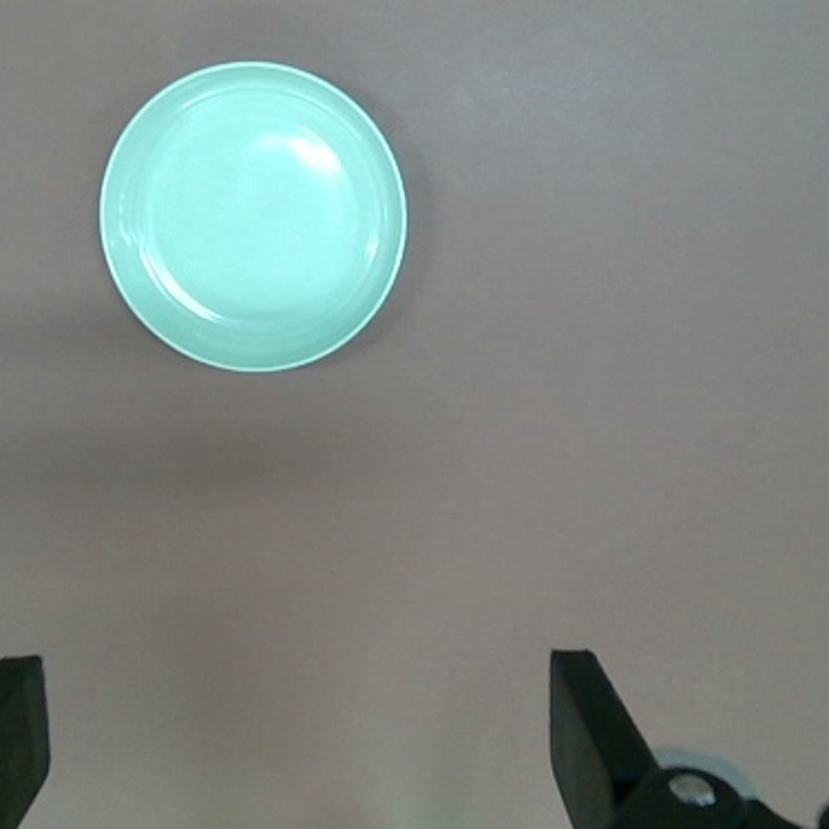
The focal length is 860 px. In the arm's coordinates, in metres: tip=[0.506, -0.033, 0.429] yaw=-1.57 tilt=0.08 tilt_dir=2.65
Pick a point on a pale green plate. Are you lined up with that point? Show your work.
Pale green plate: at (255, 215)
Spot straight below the gripper: (354, 334)
Gap right in the image ≈ -0.066 m
Gap up in the image ≈ 0.078 m
Image right, in the arm's axes = (cos(yaw), sin(yaw)) = (cos(-1.57), sin(-1.57)) = (0.001, -1.000)
Image up, in the arm's axes = (-sin(yaw), cos(yaw)) = (1.000, 0.001)
Move = gap right × image right + gap up × image up = -0.066 × (0.001, -1.000) + 0.078 × (1.000, 0.001) = (0.078, 0.066) m
New position = tip + move = (0.506, -0.033) + (0.078, 0.066) = (0.584, 0.033) m
Distance to move = √(0.078² + 0.066²) = 0.102 m
Lined up (within 0.02 m)? 0.102 ≥ 0.02, so no
